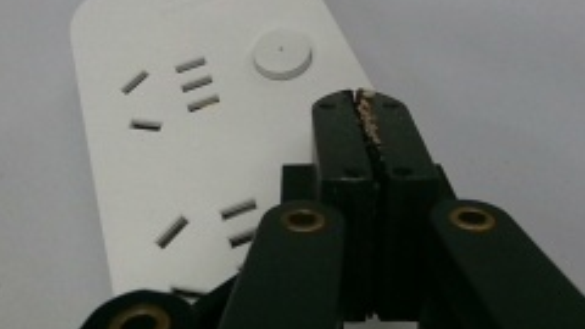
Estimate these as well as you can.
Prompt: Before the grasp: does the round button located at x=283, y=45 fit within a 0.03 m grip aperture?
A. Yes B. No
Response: A. Yes

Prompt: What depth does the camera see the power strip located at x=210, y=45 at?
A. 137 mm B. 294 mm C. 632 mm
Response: A. 137 mm

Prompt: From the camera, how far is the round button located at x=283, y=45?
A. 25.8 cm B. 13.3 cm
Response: B. 13.3 cm

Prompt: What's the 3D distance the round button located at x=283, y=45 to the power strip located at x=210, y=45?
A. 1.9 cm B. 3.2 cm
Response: A. 1.9 cm

